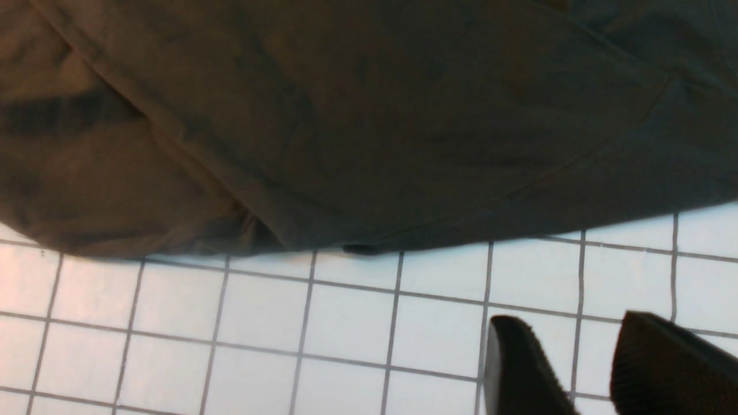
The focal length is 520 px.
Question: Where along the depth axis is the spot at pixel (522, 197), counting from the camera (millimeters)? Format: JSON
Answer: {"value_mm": 290}

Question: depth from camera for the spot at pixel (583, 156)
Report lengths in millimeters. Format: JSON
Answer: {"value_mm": 292}

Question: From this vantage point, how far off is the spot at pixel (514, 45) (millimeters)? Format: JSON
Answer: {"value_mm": 305}

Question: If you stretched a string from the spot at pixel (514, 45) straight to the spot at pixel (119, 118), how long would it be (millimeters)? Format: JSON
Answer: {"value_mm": 237}

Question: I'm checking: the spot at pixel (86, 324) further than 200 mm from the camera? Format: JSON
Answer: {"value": true}

